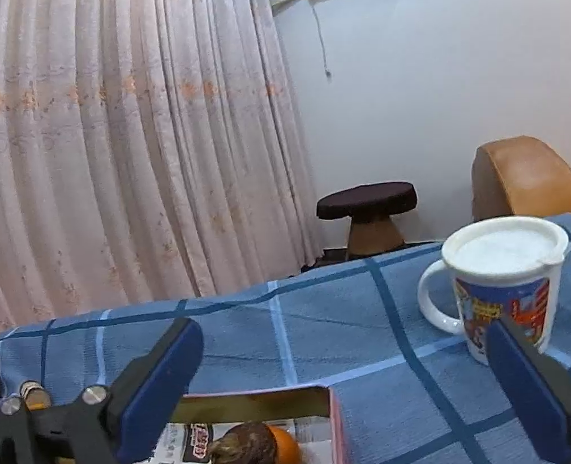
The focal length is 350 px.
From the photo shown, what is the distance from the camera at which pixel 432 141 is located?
2.173 m

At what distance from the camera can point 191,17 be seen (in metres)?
1.576

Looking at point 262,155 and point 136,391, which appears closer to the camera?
point 136,391

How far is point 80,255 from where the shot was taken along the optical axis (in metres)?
1.134

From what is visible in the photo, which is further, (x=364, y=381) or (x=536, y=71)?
(x=536, y=71)

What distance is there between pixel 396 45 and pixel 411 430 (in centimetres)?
243.4

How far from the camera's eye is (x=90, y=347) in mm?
338

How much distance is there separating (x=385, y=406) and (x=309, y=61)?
2581mm

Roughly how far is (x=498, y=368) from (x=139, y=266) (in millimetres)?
1440

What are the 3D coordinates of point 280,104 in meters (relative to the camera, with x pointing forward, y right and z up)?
(2.315, -0.050, 0.887)

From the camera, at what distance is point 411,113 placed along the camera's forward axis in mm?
2178

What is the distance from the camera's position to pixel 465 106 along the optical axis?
197.7 cm

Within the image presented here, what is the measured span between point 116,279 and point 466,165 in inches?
85.76

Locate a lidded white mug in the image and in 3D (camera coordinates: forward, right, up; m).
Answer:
(505, 282), at (0.187, 0.138, -0.034)

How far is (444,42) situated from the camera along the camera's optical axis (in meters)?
1.886

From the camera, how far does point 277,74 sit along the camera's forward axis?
228.0 centimetres

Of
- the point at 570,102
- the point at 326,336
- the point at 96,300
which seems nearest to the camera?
the point at 326,336

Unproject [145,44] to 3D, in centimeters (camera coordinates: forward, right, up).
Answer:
(133.9, -67.8, 84.1)
